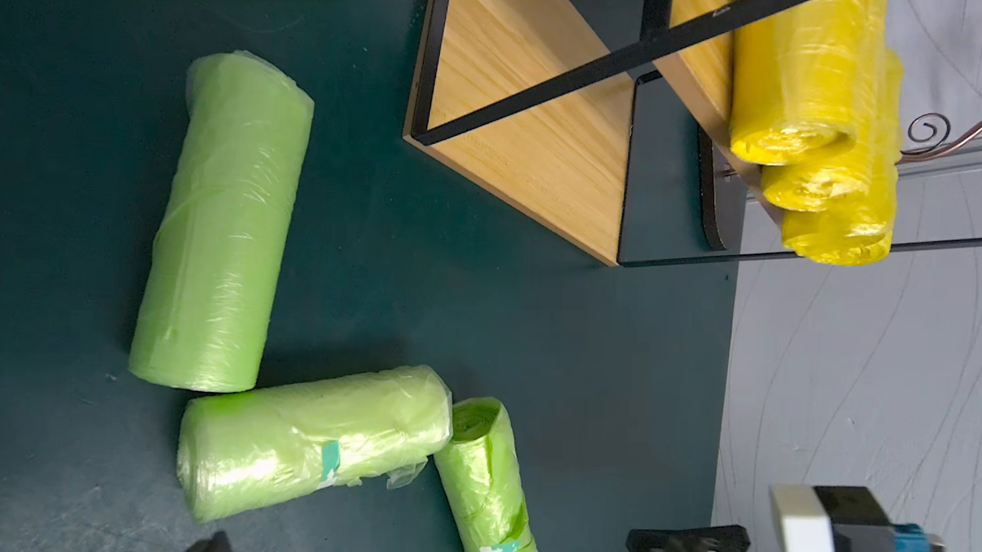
Question: If the picture loses rows of pixels from its bottom, does the light green roll near (269, 445) outlast the outermost yellow roll near (798, 53)?
Answer: No.

Question: If the image were rotated by four quarter turns, would the outermost yellow roll near (798, 53) sit on the right or left?
Answer: Right.

Question: From the viewpoint of someone looking out from the camera, is the light green roll near (269, 445) on their left or right?
Answer: Left.

Question: Would pulling the light green roll near (269, 445) to the left bring it closer to the centre of the photo?
Answer: No.

